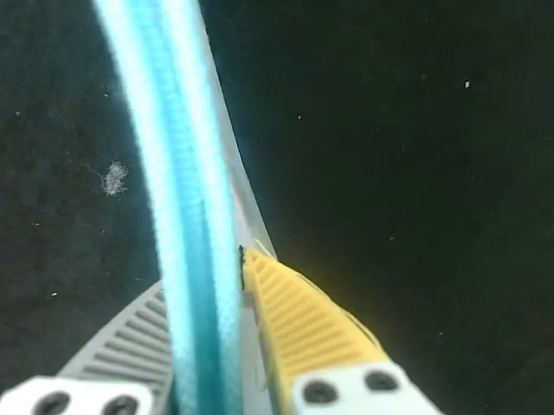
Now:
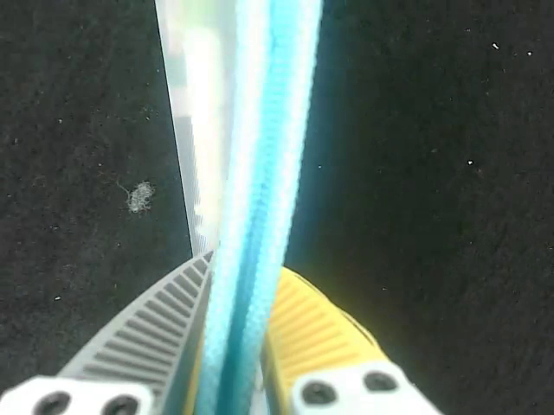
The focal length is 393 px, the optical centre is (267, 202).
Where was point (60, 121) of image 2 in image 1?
[17, 113]
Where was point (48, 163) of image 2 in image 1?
[15, 159]
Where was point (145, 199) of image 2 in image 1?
[120, 180]
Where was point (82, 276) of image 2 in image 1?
[74, 268]
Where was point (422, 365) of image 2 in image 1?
[450, 313]
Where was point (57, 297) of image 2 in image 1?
[54, 293]
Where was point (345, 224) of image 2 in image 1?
[339, 175]
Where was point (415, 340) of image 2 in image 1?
[438, 288]
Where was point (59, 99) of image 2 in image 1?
[13, 91]
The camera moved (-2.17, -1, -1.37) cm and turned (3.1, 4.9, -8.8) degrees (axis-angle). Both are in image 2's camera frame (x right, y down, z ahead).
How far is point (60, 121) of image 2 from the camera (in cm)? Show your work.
In image 1: (17, 113)
Lens distortion: small
Without the rotation = (17, 113) rotated by (-3.1, -4.9, 8.8) degrees = (-13, 89)
Shift in x = -13 − 60 = -73 px
Pixels from centre = -13 − 267 = -280 px
Depth = (focal length × move right − pixels from centre × move ahead) ÷ shift = (393 × (-2.17) − (-280) × (-1.37)) ÷ (-73) = (-852.81 − 383.6) ÷ (-73) = -1236.41 ÷ (-73) = 16.9 cm
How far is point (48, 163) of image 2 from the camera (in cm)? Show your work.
In image 1: (15, 159)
Lens distortion: small
Without the rotation = (15, 159) rotated by (-3.1, -4.9, 8.8) degrees = (-24, 136)
Shift in x = -24 − 48 = -72 px
Pixels from centre = -24 − 267 = -291 px
Depth = (focal length × move right − pixels from centre × move ahead) ÷ shift = (393 × (-2.17) − (-291) × (-1.37)) ÷ (-72) = (-852.81 − 398.67) ÷ (-72) = -1251.48 ÷ (-72) = 17.4 cm
